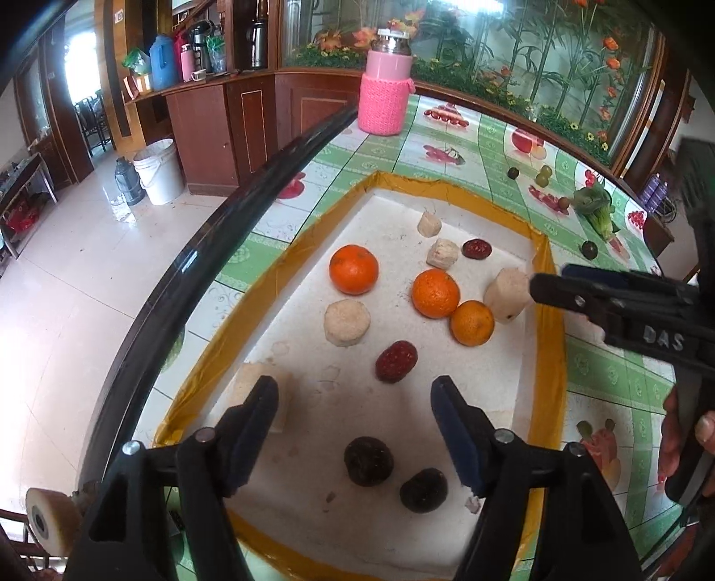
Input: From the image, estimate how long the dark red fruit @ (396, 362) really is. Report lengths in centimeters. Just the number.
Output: 2.9
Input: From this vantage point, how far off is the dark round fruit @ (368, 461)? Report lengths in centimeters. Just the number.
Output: 12.3
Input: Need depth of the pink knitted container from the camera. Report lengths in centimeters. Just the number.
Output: 32.2
